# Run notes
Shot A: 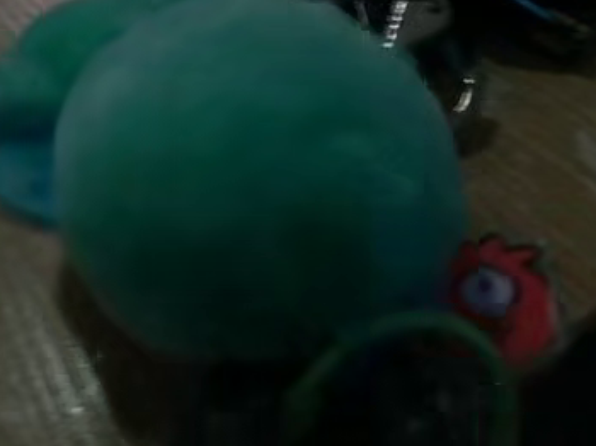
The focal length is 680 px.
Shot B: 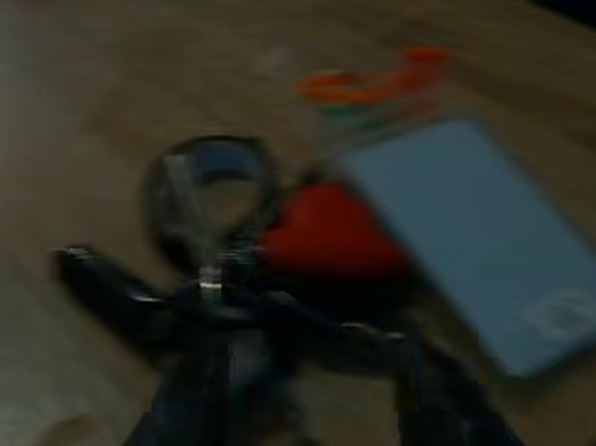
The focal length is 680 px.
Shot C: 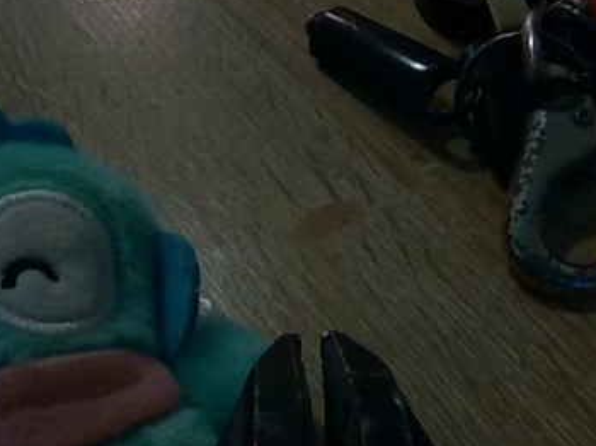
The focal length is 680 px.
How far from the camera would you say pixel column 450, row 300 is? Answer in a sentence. Its depth is about 14.0 centimetres.
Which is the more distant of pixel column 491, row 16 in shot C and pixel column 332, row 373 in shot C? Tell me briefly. Looks like pixel column 491, row 16 in shot C.
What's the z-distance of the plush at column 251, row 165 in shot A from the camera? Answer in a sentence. Its depth is about 8.6 centimetres.
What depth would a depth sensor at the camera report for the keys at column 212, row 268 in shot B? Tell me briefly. 19.2 centimetres, roughly.
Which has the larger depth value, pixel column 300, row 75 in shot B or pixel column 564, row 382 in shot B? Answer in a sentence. The farther one is pixel column 300, row 75 in shot B.
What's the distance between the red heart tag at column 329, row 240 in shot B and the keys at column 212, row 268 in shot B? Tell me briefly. Roughly 3.7 centimetres.
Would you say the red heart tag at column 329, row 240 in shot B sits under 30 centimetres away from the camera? Yes.
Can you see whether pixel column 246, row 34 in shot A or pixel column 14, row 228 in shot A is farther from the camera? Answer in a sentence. It would be pixel column 14, row 228 in shot A.
